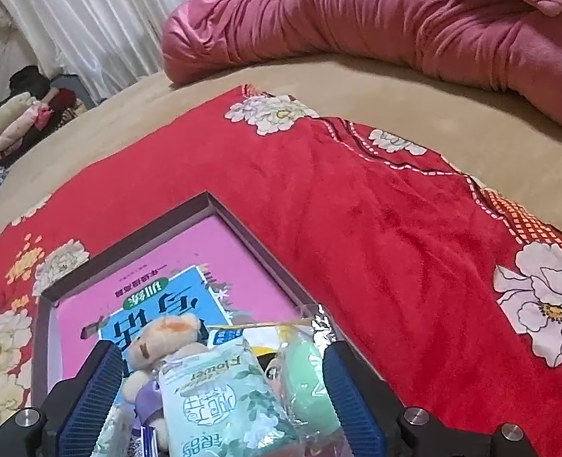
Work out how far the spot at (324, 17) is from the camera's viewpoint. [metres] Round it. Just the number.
0.65

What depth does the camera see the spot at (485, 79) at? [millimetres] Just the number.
394

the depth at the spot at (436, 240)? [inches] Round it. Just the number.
10

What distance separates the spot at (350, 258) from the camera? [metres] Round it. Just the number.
0.27

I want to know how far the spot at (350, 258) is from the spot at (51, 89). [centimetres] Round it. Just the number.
260

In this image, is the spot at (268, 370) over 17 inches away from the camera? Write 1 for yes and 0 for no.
0

